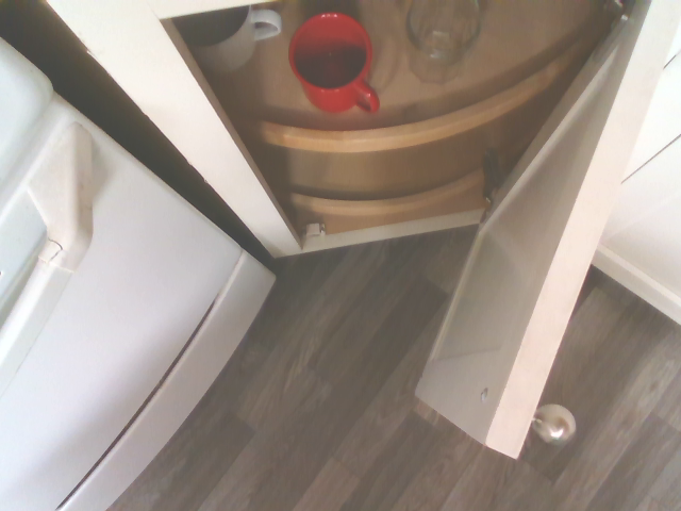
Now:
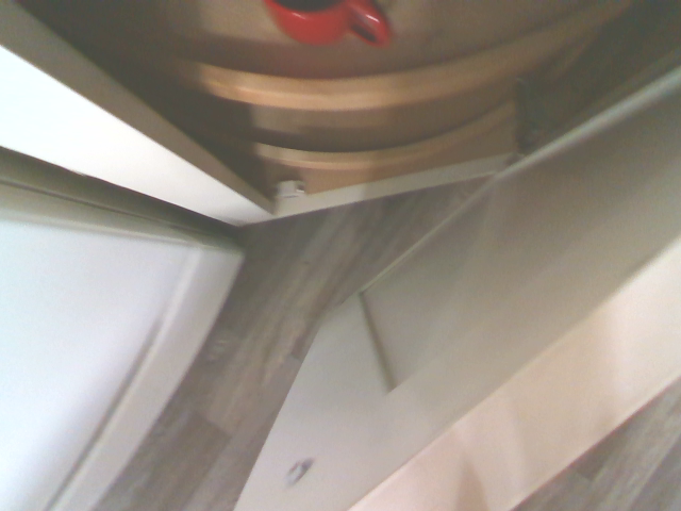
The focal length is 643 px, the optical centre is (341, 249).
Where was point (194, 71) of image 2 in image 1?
[258, 126]
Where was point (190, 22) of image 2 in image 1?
[256, 97]
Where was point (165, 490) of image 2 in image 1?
[198, 474]
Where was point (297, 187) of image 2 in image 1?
[320, 229]
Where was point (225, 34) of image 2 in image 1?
[277, 104]
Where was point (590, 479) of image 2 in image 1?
[551, 485]
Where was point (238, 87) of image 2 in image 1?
[284, 135]
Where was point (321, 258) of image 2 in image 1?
[336, 290]
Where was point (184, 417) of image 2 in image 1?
[219, 414]
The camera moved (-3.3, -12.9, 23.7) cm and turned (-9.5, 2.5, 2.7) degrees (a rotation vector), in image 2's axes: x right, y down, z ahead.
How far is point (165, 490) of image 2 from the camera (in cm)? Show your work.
In image 1: (198, 474)
Lens distortion: small
Corrected for the turn = (198, 474) rotated by (9.5, -2.5, -2.7) degrees = (183, 368)
Disparity in y = 368 − 490 = -122 px
Pixels from centre = 368 − 249 = 119 px
Depth = (focal length × move down − pixels from centre × move ahead) ÷ disparity = (643 × (-12.9) − 119 × 23.7) ÷ (-122) = (-8294.7 − 2820.3) ÷ (-122) = -11115 ÷ (-122) = 91.1 cm
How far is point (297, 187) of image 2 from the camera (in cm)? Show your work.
In image 1: (320, 229)
Lens distortion: small
Corrected for the turn = (320, 229) rotated by (9.5, -2.5, -2.7) degrees = (288, 122)
Disparity in y = 122 − 187 = -65 px
Pixels from centre = 122 − 249 = -127 px
Depth = (focal length × move down − pixels from centre × move ahead) ÷ disparity = (643 × (-12.9) − (-127) × 23.7) ÷ (-65) = (-8294.7 − (-3009.9)) ÷ (-65) = -5284.8 ÷ (-65) = 81.3 cm
